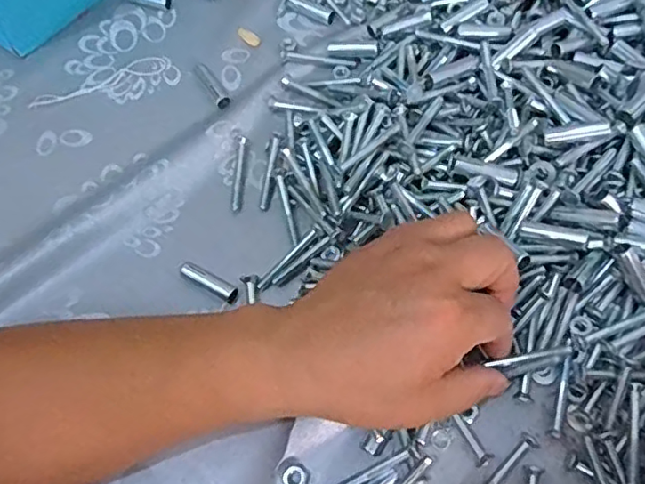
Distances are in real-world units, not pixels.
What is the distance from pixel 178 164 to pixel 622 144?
29.7 cm

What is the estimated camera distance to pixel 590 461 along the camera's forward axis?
12.04 inches

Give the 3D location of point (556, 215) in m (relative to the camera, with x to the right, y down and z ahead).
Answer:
(0.143, -0.016, 0.341)

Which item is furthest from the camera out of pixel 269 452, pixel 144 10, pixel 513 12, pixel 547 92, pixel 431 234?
pixel 144 10

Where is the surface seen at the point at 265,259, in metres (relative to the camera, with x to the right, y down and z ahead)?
(-0.037, 0.011, 0.380)

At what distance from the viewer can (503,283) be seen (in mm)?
303

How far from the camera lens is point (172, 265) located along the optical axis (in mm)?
390

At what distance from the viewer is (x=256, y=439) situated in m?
0.34

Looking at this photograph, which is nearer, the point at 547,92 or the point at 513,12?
the point at 547,92

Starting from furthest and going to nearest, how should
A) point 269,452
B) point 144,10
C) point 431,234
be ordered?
1. point 144,10
2. point 269,452
3. point 431,234

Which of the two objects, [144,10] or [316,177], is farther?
[144,10]

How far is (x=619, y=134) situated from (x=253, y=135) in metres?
0.25

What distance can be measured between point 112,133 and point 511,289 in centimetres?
30.7

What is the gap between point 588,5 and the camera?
40.8 centimetres

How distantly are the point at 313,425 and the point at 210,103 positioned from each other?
24.5 centimetres

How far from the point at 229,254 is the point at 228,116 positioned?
0.11 metres

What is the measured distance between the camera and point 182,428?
28.7 centimetres

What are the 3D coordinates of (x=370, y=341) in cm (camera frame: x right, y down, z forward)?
(2.2, 4.6, 26.2)

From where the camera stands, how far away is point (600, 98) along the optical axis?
373 millimetres

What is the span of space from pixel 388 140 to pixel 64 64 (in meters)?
0.27

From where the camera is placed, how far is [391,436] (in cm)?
32.8

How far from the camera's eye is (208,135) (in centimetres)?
42.0

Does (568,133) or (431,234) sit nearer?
(431,234)
